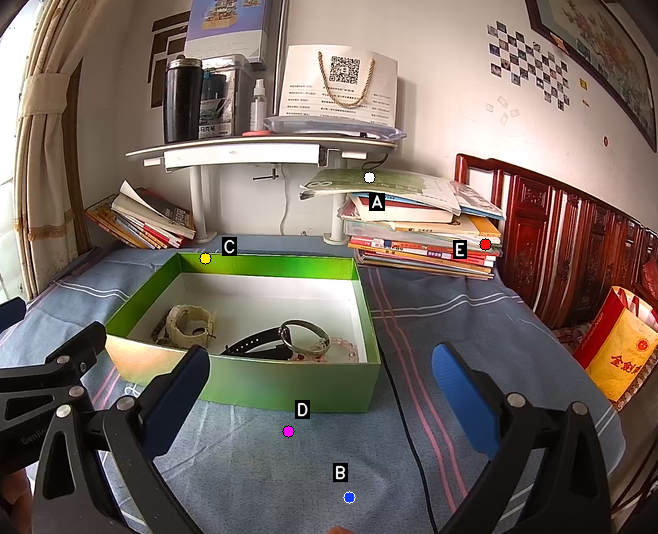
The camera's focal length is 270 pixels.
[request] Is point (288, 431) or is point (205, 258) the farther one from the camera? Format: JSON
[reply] {"value": "point (205, 258)"}
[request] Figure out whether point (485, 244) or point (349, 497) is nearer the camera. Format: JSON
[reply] {"value": "point (349, 497)"}
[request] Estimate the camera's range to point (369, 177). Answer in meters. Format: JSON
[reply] {"value_m": 0.473}
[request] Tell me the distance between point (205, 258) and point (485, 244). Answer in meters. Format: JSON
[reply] {"value_m": 0.487}
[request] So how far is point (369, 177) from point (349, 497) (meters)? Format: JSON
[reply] {"value_m": 0.477}
